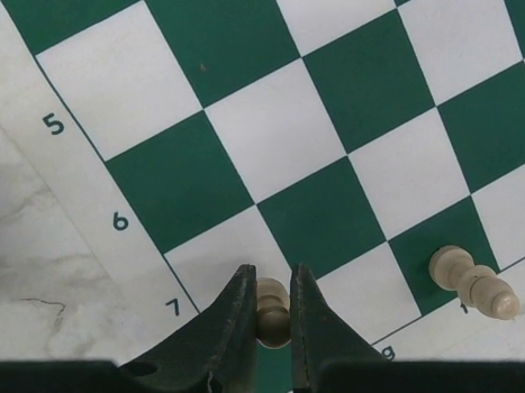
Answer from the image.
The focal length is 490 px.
* **the pawn at (461, 276) depth value:** 17.0 cm
* **the pawn at (461, 276) grip opening:** 1.5 cm
* **measured depth of the green-and-white checked board at (338, 104):** 16.9 cm
